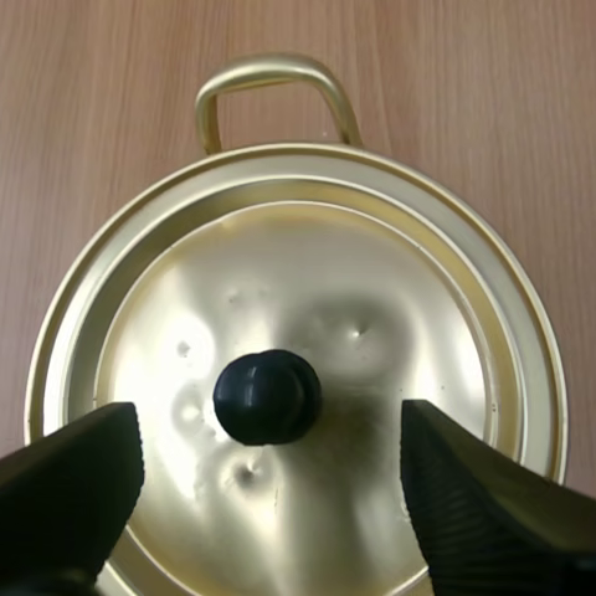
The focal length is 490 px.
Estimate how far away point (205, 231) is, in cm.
16.6
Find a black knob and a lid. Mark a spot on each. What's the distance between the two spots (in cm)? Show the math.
Black knob: at (267, 391), depth ~ 12.0 cm
Lid: at (322, 253), depth ~ 15.8 cm
Offset across the image ~ 4.0 cm
Depth offset = 15.8 - 12.0 = 3.8 cm
Straight-line distance = sqrt(offset across the image**2 + depth offset**2) = sqrt(4.0**2 + 3.8**2) = 5.5 cm
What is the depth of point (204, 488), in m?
0.149
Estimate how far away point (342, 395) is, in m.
0.147
